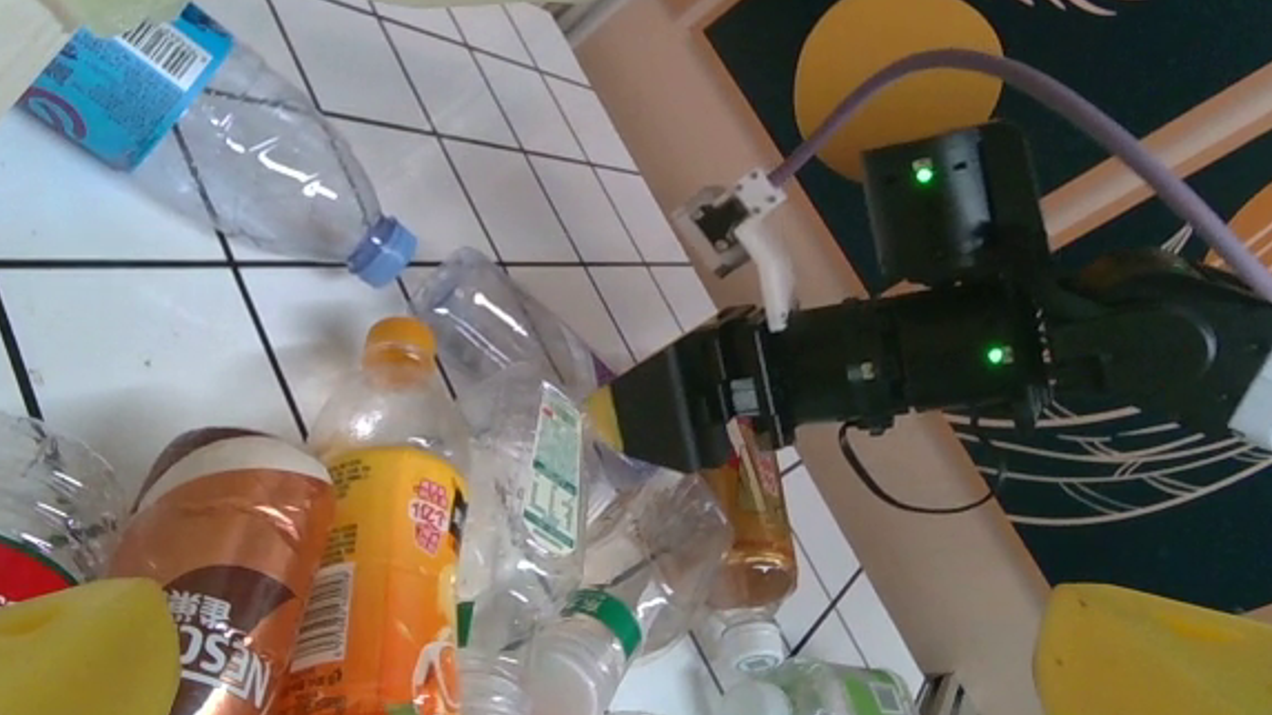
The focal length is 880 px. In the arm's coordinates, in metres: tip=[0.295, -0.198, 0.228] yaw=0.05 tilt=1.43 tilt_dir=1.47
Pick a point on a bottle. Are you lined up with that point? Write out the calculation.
Bottle: pixel (254, 165)
Spot straight below the gripper: below the image
Offset right in the image ≈ -0.029 m
Offset up in the image ≈ 0.258 m
Image right, in the arm's axes = (cos(yaw), sin(yaw)) = (cos(0.05), sin(0.05)) = (0.999, 0.050)
Image up, in the arm's axes = (-sin(yaw), cos(yaw)) = (-0.050, 0.999)
Move = offset right × image right + offset up × image up = -0.029 × (0.999, 0.050) + 0.258 × (-0.050, 0.999) = (-0.042, 0.256) m
Goal = tip + move = (0.295, -0.198) + (-0.042, 0.256) = (0.253, 0.058) m
Distance to move = √((-0.042)² + 0.256²) = 0.259 m
Lined up (within 0.02 m)? 0.259 ≥ 0.02, so no
